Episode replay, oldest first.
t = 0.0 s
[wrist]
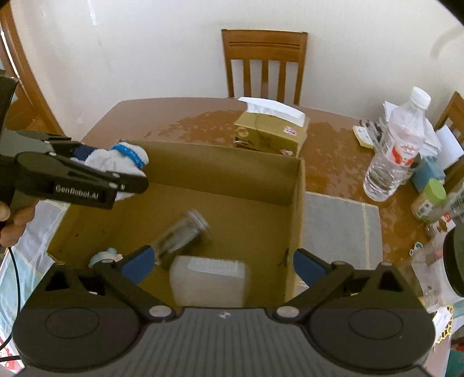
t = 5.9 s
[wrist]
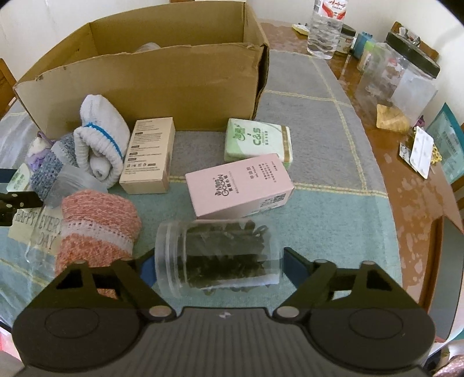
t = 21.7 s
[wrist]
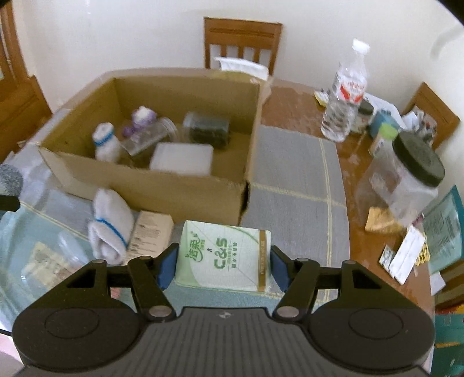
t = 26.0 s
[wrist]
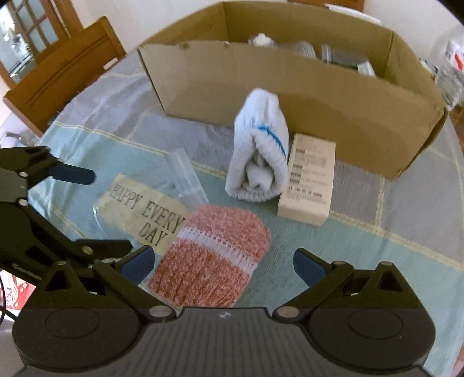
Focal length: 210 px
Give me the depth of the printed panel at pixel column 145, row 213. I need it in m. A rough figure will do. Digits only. 0.20
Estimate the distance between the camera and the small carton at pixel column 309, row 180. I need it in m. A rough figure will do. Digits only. 0.16
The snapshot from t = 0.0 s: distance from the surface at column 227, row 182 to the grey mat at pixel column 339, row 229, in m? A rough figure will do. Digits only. 0.19
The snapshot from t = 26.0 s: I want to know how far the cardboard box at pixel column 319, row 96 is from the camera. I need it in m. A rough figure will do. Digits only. 0.14
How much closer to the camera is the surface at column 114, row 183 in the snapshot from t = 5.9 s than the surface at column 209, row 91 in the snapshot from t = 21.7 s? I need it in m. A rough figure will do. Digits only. 0.15
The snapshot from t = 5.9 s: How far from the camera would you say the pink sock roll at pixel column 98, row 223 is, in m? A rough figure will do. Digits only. 0.12
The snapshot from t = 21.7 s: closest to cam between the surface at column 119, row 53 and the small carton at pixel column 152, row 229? small carton at pixel column 152, row 229
